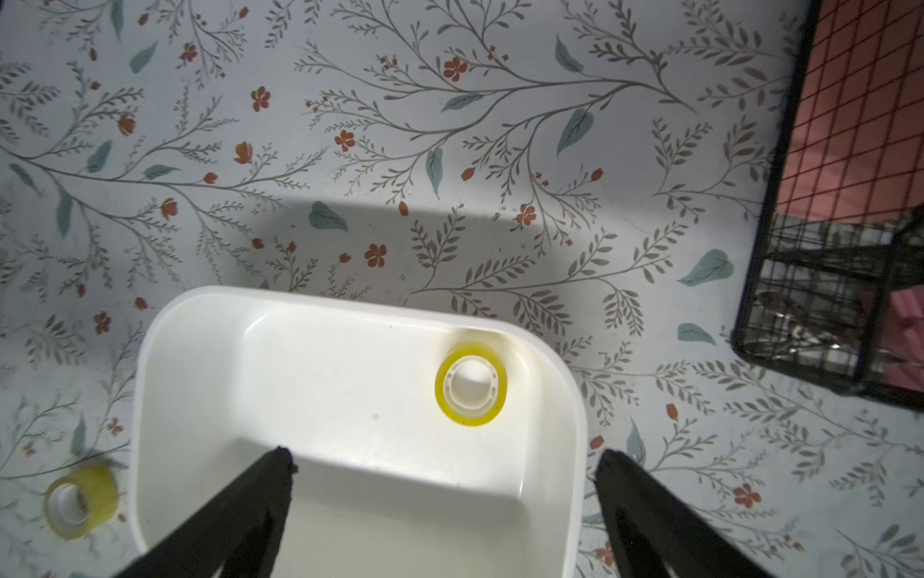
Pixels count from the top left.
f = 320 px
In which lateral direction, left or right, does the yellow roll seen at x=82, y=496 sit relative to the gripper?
Left

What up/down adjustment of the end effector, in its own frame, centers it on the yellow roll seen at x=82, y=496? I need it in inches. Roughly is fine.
Down by 6 in

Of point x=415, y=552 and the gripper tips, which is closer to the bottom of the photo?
Point x=415, y=552

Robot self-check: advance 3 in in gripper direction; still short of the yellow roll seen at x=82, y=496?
Yes

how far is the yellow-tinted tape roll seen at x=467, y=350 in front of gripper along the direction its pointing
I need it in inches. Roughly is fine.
4 in

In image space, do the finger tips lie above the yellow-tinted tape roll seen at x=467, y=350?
No

